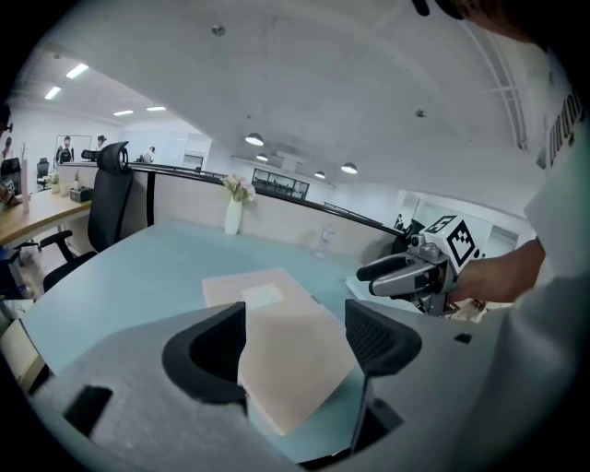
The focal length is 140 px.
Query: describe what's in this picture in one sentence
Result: A wide-angle gripper view of an office shows a light blue desk with a beige folder-like item and a vase of flowers, while a second gripper with a black-and-white marker is held at the right.
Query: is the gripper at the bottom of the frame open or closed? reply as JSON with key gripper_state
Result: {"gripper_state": "open"}
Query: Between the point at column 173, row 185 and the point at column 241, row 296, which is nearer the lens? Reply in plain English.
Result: It looks like the point at column 241, row 296 is nearer.
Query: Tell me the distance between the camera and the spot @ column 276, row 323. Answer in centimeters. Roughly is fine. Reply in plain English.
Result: It's 24 centimeters away.
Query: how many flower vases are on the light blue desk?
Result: There is one flower vase on the desk.
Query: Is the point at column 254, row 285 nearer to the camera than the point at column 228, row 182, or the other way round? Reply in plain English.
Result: The point at column 254, row 285 is closest.
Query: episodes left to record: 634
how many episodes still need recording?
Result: There are 634 episodes left to record.
